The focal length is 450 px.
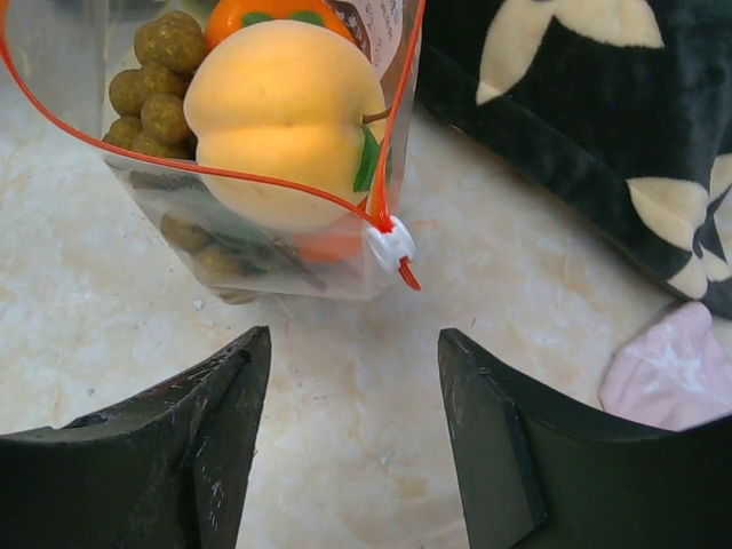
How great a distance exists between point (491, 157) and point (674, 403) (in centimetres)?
24.2

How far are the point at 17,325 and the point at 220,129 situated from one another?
0.858 ft

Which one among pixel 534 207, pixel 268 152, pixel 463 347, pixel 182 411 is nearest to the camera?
pixel 182 411

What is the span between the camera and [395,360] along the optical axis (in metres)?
0.327

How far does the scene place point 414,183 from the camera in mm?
390

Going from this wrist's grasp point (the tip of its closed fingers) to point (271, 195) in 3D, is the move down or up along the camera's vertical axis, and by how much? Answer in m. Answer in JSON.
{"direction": "up", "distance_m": 0.051}

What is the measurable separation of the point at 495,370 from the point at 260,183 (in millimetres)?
102

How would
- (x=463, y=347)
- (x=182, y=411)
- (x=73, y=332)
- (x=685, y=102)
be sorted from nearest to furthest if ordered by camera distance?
(x=182, y=411) → (x=463, y=347) → (x=685, y=102) → (x=73, y=332)

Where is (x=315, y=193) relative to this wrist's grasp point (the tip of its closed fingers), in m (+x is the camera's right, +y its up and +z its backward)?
(-0.014, 0.049, -0.006)

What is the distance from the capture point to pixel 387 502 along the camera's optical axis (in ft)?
0.948

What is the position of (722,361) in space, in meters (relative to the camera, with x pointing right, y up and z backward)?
(0.270, -0.063, -0.335)

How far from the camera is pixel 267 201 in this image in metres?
0.168

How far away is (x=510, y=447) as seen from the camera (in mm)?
80

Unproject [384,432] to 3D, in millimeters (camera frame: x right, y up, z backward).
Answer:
(13, -106, -306)

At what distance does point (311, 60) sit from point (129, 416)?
12.6 cm

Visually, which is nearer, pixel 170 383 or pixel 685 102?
pixel 170 383

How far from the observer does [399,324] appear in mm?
338

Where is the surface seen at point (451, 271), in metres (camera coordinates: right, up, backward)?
(0.068, 0.005, -0.359)

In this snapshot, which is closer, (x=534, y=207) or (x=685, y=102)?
(x=685, y=102)

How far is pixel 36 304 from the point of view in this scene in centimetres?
32.0

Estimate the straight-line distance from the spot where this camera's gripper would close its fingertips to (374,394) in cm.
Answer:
17.8

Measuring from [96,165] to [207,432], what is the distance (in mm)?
364

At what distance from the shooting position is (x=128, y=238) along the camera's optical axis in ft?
1.138

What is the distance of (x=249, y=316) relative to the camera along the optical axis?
330 mm

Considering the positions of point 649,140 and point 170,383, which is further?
point 649,140

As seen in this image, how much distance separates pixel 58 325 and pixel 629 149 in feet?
1.384

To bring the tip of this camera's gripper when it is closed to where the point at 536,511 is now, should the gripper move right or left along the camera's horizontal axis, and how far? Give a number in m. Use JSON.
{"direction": "right", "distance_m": 0.030}
